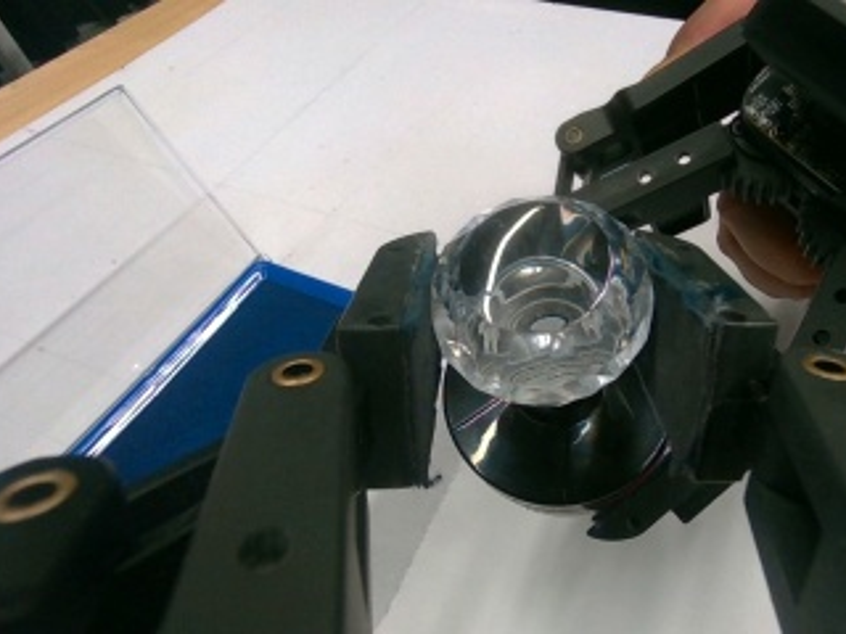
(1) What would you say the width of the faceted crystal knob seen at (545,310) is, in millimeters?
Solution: 36 millimeters
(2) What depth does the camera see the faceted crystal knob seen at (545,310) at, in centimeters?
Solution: 9.3 centimeters
